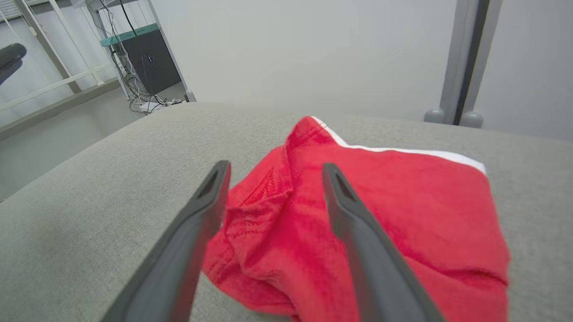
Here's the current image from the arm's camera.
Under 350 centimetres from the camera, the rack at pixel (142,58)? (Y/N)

Y

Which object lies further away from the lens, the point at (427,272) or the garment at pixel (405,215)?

garment at pixel (405,215)

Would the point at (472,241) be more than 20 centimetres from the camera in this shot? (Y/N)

N

